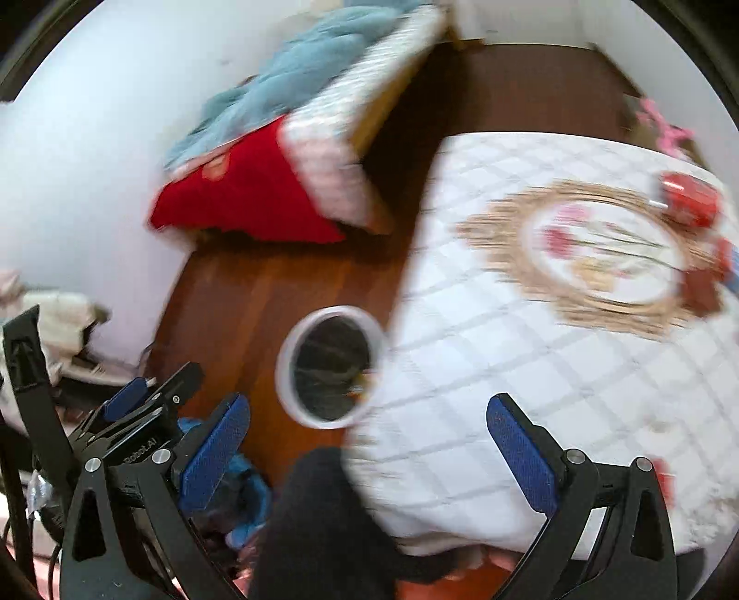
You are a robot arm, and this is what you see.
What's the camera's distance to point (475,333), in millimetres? 278 millimetres
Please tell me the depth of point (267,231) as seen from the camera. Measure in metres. 1.058 metres
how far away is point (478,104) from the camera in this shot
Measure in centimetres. 105.1 centimetres
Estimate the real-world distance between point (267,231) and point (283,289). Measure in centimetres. 24.2 centimetres
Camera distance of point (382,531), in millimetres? 250 millimetres
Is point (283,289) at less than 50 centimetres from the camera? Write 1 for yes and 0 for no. 0
